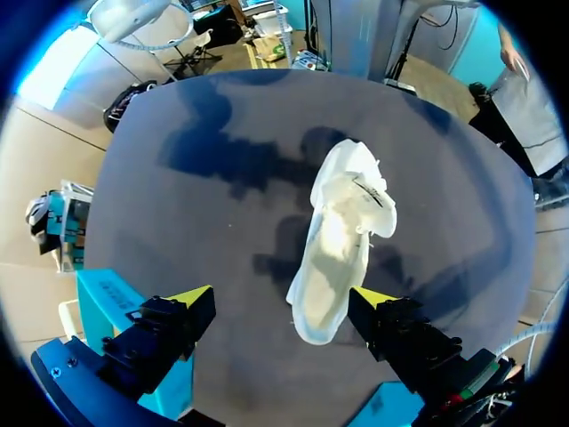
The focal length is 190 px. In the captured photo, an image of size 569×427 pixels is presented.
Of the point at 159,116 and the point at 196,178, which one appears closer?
the point at 196,178

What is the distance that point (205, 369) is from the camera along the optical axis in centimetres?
29.7

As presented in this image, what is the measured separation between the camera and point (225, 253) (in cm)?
32.2

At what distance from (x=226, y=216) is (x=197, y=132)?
22.3 cm

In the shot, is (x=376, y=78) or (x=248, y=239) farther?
(x=376, y=78)

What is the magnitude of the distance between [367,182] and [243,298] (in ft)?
0.909

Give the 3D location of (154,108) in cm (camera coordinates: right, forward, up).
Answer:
(-42.6, 43.5, 36.6)

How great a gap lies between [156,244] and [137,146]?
330mm

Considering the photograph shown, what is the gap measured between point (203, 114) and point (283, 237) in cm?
35.4

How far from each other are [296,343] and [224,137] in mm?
425

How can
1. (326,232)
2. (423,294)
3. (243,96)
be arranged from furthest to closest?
(243,96), (423,294), (326,232)

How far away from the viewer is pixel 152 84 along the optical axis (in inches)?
35.15

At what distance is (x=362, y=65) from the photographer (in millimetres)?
485

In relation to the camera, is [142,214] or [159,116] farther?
[159,116]

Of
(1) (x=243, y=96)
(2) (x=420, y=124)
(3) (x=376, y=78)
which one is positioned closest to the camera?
(2) (x=420, y=124)

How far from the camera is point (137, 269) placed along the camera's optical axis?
360 millimetres

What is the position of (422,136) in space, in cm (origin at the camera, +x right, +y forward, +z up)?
(29.2, 28.4, 17.1)

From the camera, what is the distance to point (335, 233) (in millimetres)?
204

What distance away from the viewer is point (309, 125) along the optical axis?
1.073 ft

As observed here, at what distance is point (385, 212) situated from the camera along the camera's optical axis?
0.454 feet

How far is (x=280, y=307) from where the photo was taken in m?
0.293

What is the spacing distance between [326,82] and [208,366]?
69.0 cm

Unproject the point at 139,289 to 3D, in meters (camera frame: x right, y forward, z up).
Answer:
(-0.367, 0.352, -0.182)
